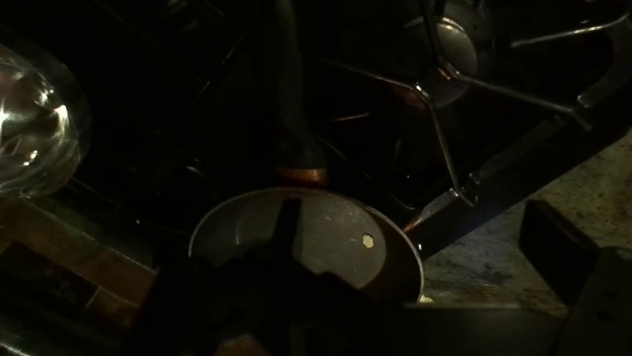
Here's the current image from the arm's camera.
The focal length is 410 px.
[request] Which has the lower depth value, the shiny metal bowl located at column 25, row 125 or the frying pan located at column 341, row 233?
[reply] The shiny metal bowl
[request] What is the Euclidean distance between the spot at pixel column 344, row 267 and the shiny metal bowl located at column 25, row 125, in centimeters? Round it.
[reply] ~28 centimeters
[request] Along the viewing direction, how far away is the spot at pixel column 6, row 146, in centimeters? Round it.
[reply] ~29 centimeters
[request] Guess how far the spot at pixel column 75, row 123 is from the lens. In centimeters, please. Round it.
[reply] ~28 centimeters
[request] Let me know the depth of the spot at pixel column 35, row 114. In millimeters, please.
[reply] ~292 millimeters
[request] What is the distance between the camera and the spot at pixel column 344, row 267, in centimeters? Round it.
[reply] ~39 centimeters
